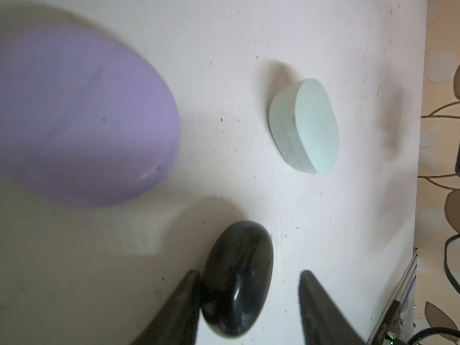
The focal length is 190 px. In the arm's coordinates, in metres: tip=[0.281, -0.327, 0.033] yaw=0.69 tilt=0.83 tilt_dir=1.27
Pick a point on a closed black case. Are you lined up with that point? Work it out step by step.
Closed black case: at (237, 280)
Where the gripper would land, going straight down: (249, 283)
Offset right in the image: about -0.011 m
Offset up in the image: about 0.009 m
Image right, in the arm's axes = (cos(yaw), sin(yaw)) = (cos(0.69), sin(0.69)) = (0.771, 0.637)
Image up, in the arm's axes = (-sin(yaw), cos(yaw)) = (-0.637, 0.771)
Move = offset right * image right + offset up * image up = -0.011 * (0.771, 0.637) + 0.009 * (-0.637, 0.771) = (-0.014, 0.000) m
Target = tip + move = (0.281, -0.327) + (-0.014, 0.000) = (0.267, -0.327) m
Length of the move = sqrt((-0.014)^2 + 0.000^2) = 0.014 m
Lined up (within 0.02 m)? 0.014 < 0.02, so yes
